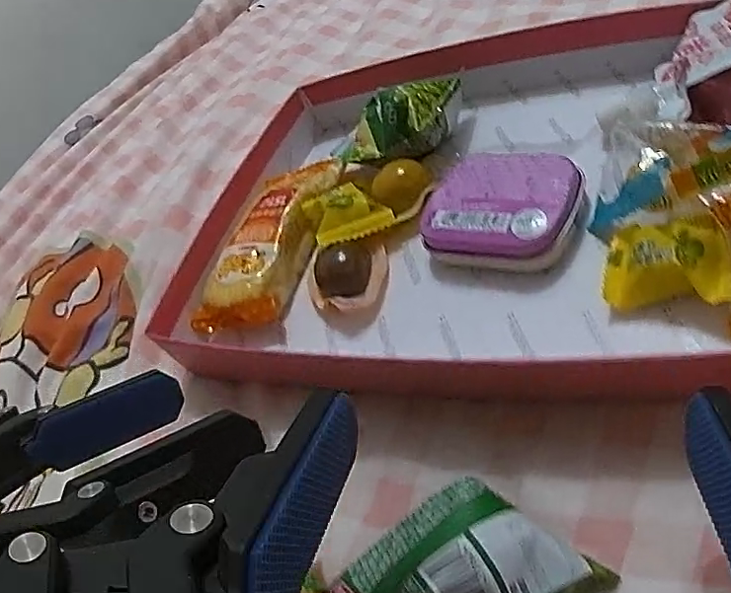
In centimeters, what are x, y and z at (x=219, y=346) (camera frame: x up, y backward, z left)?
(-1.9, -22.0, 5.4)

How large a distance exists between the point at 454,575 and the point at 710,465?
0.231 ft

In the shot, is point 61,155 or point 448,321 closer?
point 448,321

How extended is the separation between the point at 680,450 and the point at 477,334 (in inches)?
3.12

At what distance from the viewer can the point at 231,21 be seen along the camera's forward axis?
721 mm

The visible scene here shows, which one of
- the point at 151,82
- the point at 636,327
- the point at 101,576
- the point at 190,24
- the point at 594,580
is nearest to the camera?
the point at 101,576

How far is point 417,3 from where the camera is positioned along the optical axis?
43.7 centimetres

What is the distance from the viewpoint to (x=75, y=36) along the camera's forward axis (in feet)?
5.143

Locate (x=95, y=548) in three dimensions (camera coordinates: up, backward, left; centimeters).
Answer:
(-3.9, -8.3, 4.4)

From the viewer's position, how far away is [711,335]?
0.508 ft

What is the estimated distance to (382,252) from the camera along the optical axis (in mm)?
246

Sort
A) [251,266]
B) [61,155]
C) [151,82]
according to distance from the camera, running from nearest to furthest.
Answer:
[251,266]
[61,155]
[151,82]

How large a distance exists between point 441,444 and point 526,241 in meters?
0.072

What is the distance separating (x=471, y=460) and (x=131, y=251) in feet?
0.878

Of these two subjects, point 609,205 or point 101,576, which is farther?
point 609,205

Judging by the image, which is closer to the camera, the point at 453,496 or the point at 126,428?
the point at 453,496

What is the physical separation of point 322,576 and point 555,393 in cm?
9.5

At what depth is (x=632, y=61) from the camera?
23.9cm

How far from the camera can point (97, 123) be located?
60.4 centimetres

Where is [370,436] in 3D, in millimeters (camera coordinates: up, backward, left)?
(-47, -204, -1)

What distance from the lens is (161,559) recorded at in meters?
0.076

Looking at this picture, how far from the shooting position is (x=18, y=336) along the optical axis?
36.3cm

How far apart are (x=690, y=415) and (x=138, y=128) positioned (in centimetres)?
54.7
